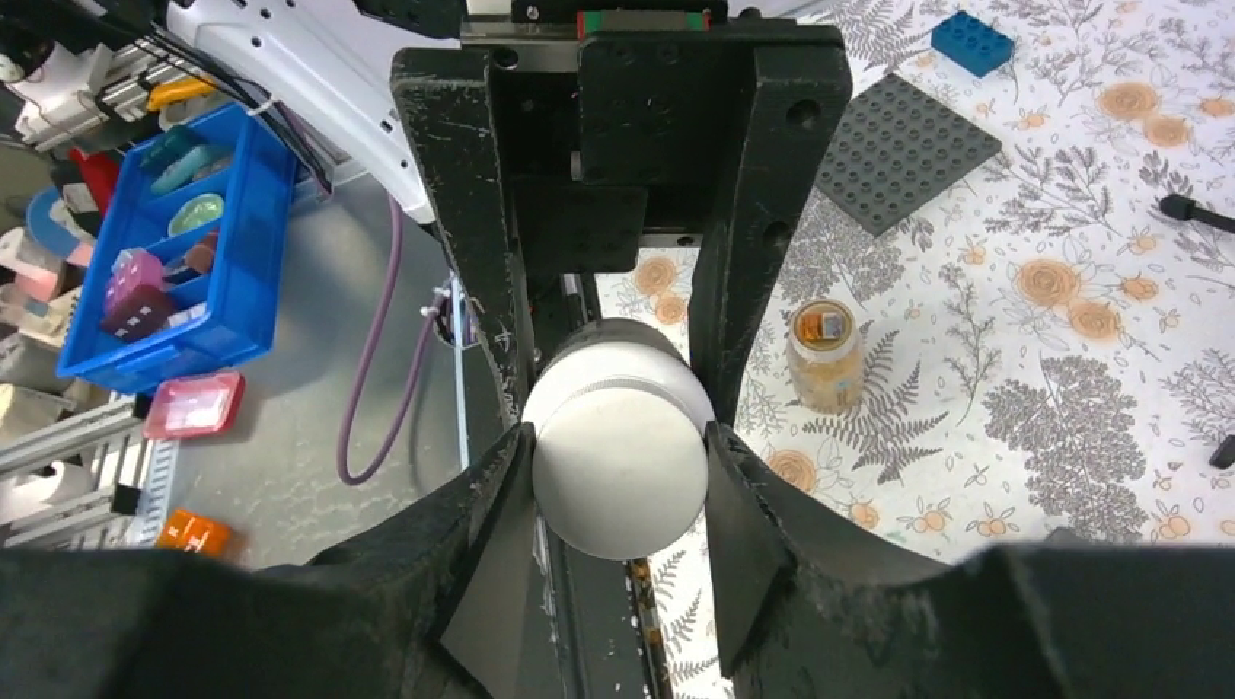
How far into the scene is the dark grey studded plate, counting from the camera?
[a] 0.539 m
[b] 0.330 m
[a] 0.539 m
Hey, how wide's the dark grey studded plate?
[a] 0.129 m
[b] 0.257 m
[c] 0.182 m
[a] 0.129 m
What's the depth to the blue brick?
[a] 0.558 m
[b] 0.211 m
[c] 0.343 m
[a] 0.558 m
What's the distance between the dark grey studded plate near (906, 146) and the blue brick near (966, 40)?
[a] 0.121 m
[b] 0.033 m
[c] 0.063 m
[a] 0.121 m
